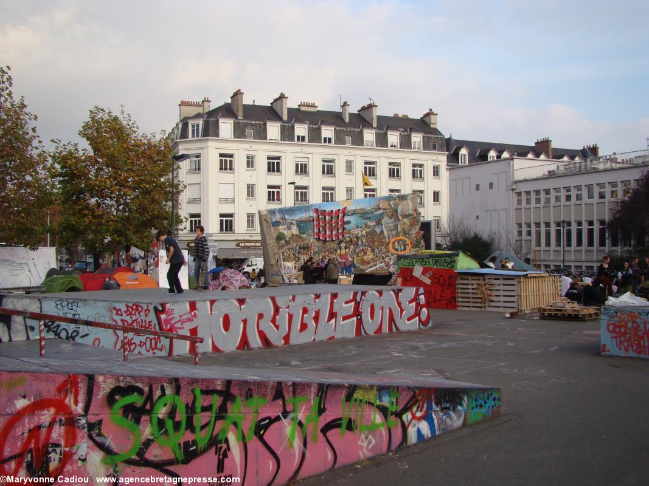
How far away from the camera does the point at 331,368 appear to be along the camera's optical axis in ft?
33.8

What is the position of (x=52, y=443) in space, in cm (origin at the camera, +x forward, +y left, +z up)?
(367, 169, -125)

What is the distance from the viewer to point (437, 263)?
71.8ft

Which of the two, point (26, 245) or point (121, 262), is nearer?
point (26, 245)

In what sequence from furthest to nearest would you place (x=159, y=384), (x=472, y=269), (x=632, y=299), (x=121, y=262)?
(x=121, y=262) > (x=472, y=269) > (x=632, y=299) > (x=159, y=384)

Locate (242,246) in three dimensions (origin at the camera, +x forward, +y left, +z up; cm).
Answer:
(5728, 797, -38)

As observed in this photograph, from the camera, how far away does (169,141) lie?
3612cm

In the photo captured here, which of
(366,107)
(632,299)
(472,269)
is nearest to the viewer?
(632,299)

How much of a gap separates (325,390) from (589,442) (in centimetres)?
302

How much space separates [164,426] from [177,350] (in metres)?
7.14

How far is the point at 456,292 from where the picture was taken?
69.1 ft

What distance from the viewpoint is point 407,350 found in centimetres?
1230

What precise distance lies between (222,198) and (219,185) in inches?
52.0

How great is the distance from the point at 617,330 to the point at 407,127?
187 feet

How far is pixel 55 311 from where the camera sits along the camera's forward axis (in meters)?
11.2

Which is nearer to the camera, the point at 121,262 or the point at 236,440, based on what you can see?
the point at 236,440

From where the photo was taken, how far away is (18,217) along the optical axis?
974 inches

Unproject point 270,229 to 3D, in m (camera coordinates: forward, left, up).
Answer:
(36.44, 3.34, 0.84)

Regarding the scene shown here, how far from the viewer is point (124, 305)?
36.1 ft

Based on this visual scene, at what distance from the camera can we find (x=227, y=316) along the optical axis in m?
11.8

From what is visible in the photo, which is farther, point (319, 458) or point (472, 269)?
point (472, 269)

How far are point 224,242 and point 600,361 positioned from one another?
4855 centimetres

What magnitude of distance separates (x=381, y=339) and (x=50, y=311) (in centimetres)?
721
